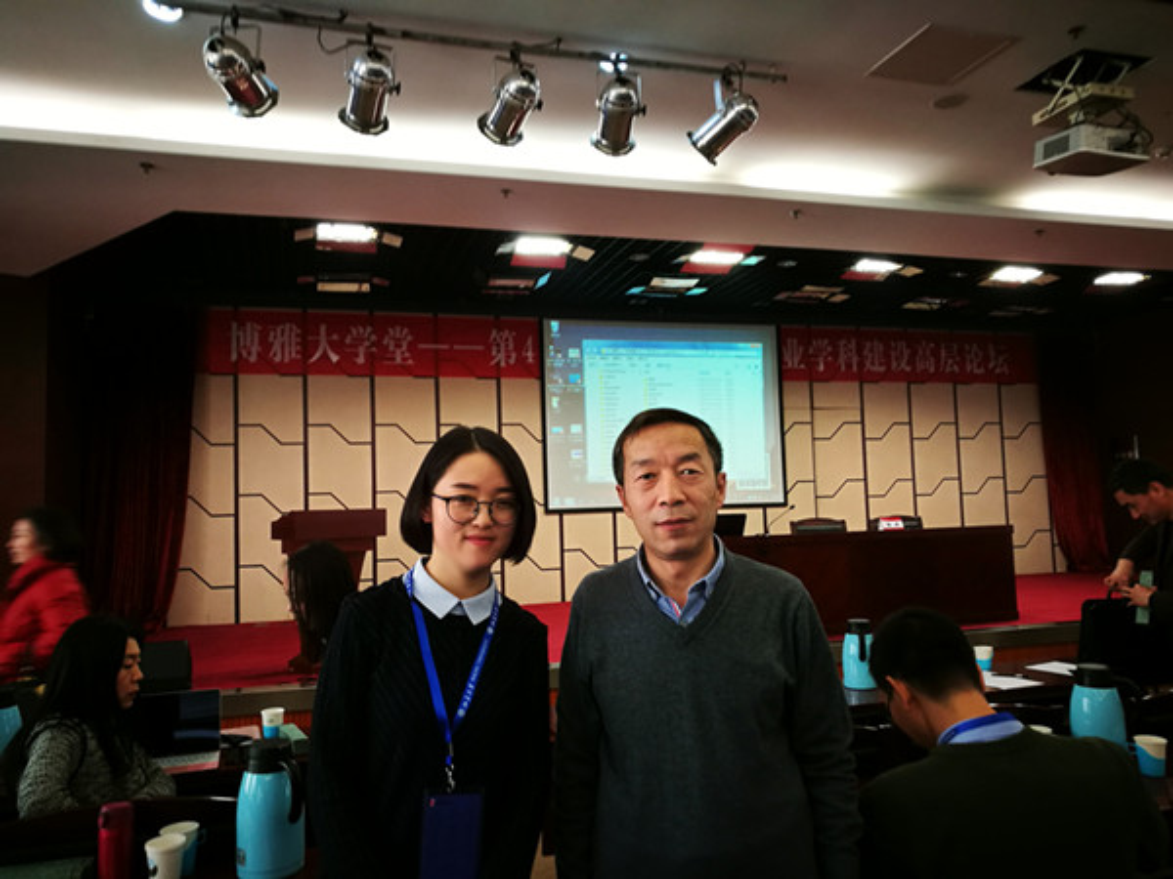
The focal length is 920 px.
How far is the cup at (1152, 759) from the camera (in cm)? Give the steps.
Opposite edges: (1150, 735), (1150, 777)
True size ≈ 11.4 cm
Size in the image = 777 - 735 = 42 px
Depth = focal length × true size / size in the image = 920 × 11.4 / 42 = 249.7 cm
